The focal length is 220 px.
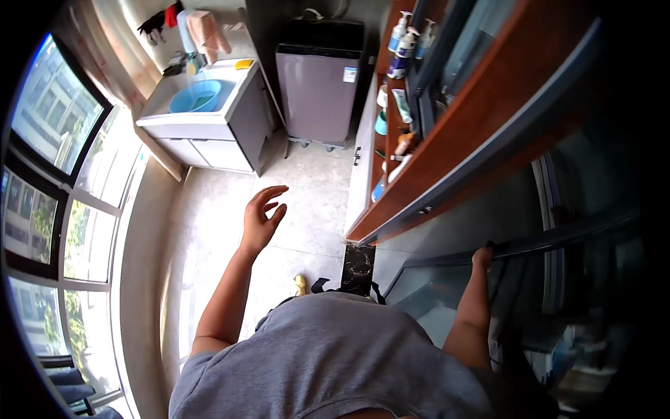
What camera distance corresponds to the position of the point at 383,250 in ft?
4.954

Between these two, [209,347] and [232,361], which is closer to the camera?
[232,361]

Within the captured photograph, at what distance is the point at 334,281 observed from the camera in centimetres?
139.7

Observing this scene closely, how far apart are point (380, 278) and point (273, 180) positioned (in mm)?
1088

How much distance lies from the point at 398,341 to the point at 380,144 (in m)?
0.790

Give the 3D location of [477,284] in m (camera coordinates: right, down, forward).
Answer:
(0.386, 0.201, 0.443)

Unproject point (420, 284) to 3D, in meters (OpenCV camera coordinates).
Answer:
(0.681, 0.582, 1.460)

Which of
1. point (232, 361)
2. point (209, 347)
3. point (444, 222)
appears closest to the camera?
point (232, 361)

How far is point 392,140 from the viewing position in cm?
66.0

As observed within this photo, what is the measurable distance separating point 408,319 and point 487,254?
42.6 cm

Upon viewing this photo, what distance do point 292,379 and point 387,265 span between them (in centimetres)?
137.1

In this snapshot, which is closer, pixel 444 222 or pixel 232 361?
pixel 232 361

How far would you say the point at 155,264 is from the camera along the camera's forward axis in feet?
3.878

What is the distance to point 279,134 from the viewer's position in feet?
5.853

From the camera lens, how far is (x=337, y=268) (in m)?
1.461

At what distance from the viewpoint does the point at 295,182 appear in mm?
1668

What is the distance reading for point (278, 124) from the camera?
5.776ft

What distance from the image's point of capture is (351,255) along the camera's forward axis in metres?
1.510

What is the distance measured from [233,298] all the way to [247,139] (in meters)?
1.125

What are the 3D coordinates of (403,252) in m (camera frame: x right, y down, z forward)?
(0.527, 0.325, 1.485)

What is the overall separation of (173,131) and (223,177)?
618mm

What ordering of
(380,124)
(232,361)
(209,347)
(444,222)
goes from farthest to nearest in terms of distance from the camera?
1. (444,222)
2. (380,124)
3. (209,347)
4. (232,361)
